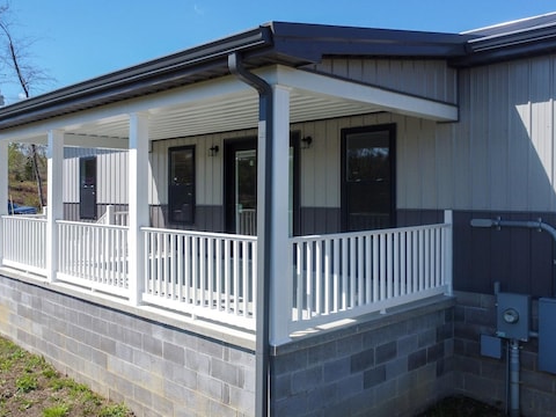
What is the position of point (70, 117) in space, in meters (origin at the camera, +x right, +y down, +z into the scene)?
(-2.55, -1.12, 6.05)

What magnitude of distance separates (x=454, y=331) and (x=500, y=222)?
128 cm

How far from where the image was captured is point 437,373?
17.0 feet

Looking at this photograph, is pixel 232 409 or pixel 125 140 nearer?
pixel 232 409

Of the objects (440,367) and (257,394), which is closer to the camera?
(257,394)

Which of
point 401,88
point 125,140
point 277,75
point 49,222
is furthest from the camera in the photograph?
point 125,140

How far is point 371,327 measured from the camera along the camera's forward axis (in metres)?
4.30

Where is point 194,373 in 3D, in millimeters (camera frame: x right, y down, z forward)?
(-717, 1407, 4230)

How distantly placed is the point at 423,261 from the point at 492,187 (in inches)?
40.7

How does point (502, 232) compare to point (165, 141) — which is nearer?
point (502, 232)

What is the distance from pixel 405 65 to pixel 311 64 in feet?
4.86

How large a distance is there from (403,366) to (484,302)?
3.87ft

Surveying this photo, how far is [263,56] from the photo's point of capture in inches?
131

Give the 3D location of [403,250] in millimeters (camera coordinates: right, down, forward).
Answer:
(1228, 413, 4887)

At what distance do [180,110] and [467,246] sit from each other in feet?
11.1

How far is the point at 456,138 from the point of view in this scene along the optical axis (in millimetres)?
5385

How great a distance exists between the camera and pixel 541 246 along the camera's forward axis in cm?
483

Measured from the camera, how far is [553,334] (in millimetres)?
4658

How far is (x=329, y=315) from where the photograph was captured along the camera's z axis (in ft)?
13.2

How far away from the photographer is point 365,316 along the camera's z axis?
14.4 ft

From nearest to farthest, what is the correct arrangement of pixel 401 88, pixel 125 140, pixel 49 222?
1. pixel 401 88
2. pixel 49 222
3. pixel 125 140

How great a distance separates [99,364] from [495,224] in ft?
14.6

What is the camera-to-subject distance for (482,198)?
17.1 ft
